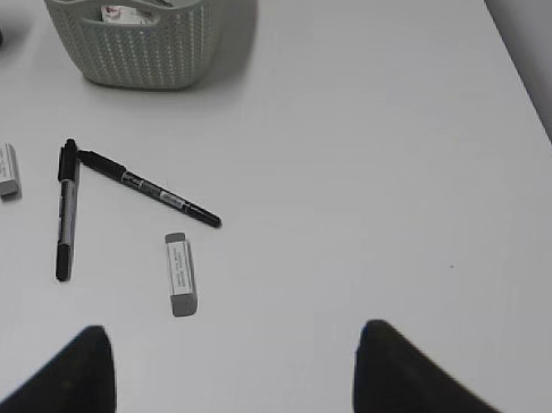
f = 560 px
Please state the horizontal and vertical adjustment that aligns the gripper's axis with the basket near (166, 53). Answer: left: 5.3cm, up: 2.7cm
53cm forward along the gripper axis — would that still leave it short of the eraser near (184, 297)? Answer: no
Is the arm lined up on the black pen near (93, 160), give or take 5cm? Answer: no
Exercise: find the lateral displacement from the fingertips to the eraser near (184, 297). Answer: left: 3.2cm
Along the gripper's forward direction, how far do the fingertips have left to the black pen near (93, 160)? Answer: 35.5cm
Please estimate how far the basket near (166, 53) lies ahead of the gripper tips along its pointing axis. Answer: 40.9cm
